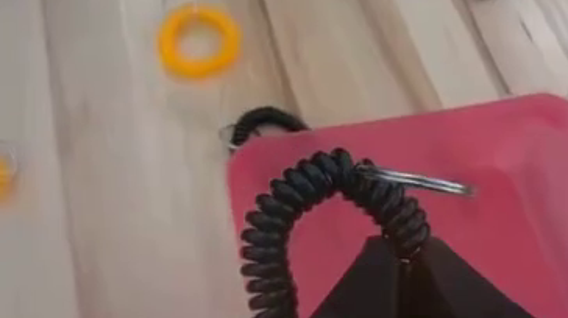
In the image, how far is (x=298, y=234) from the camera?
284 mm

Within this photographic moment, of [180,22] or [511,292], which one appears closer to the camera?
[511,292]

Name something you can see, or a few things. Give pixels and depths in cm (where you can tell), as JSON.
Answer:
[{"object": "black spring keychain", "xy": [325, 237], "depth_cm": 28.3}, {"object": "metal ring", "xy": [426, 183]}]

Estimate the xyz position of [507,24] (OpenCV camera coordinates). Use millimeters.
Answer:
(168, -101, 361)

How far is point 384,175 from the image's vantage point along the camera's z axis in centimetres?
11.3

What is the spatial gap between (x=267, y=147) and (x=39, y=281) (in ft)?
0.452

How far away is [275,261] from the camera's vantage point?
0.370 feet

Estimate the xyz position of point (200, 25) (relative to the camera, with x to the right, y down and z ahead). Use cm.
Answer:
(-5.3, -8.7, 34.3)

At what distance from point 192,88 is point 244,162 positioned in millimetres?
105

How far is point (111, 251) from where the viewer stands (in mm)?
279

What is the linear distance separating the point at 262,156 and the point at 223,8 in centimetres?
15.3

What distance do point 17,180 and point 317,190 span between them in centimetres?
23.4

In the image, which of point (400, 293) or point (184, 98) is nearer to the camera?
point (400, 293)

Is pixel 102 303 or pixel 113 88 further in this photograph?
pixel 113 88

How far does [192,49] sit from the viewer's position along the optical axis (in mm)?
334

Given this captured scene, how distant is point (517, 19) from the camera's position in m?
0.364

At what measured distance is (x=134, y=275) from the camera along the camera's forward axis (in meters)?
0.274

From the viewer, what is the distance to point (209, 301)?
270mm
